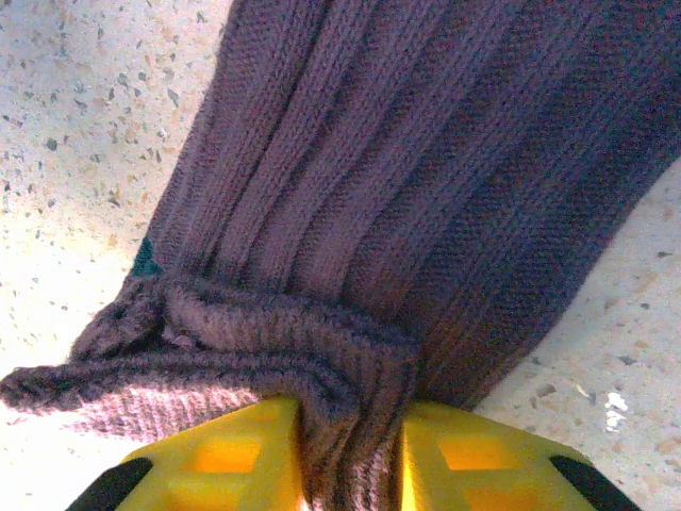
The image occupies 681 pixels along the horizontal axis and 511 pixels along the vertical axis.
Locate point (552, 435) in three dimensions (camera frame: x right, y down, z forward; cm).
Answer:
(4.4, 3.7, 8.6)

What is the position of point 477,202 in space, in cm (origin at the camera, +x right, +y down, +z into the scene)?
(2.5, -1.0, 7.6)

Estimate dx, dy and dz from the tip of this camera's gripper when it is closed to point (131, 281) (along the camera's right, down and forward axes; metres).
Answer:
(-0.052, -0.029, 0.006)

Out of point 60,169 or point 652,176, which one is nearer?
point 652,176

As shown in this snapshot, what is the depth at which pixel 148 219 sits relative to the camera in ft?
0.350

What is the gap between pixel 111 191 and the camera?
10.8 centimetres

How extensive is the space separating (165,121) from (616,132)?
0.094m

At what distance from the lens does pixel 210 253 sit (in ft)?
0.305

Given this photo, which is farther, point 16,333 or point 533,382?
point 16,333

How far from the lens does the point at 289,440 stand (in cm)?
7.1

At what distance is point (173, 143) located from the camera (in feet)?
0.326

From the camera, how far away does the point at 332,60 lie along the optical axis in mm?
78

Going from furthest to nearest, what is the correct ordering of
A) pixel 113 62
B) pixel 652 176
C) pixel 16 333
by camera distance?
pixel 16 333 → pixel 113 62 → pixel 652 176

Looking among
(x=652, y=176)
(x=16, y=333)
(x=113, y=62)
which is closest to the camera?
(x=652, y=176)

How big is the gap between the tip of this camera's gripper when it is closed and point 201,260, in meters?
0.048

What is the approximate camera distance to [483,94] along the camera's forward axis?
7.3 centimetres

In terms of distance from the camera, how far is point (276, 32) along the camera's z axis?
0.081 meters

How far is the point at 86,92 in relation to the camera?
104 mm

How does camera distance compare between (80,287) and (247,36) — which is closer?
(247,36)

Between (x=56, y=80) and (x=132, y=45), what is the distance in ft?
0.086

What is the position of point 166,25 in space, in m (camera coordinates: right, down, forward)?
(-0.040, -0.053, 0.094)

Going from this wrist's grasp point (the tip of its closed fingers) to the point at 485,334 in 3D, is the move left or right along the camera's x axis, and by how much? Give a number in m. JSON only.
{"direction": "right", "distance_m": 0.026}

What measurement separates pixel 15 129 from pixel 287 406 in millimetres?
108

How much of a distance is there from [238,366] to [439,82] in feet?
0.215

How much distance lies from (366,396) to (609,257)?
2.03 inches

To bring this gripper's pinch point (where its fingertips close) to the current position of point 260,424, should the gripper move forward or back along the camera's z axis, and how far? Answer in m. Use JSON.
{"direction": "back", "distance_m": 0.018}

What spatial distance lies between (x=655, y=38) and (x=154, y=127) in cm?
10.1
